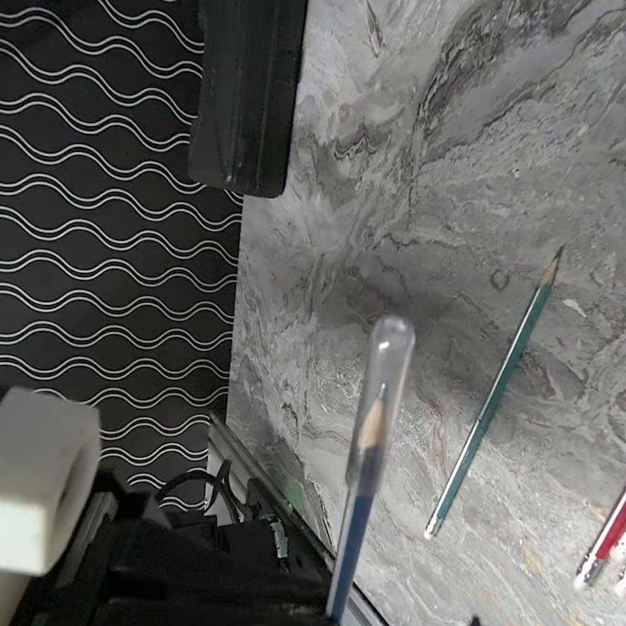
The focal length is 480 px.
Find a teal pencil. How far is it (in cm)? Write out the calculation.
Position in the image: (491, 402)
Edges: (430, 537), (563, 247)
Apparent size = √((563 − 430)² + (537 − 247)²) = 319 px
True size ≈ 18.3 cm
Depth = focal length × true size ÷ apparent size = 480 × 18.3 ÷ 319 = 27.5 cm
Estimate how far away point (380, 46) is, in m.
0.37
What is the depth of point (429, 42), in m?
0.32
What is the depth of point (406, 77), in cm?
34.2
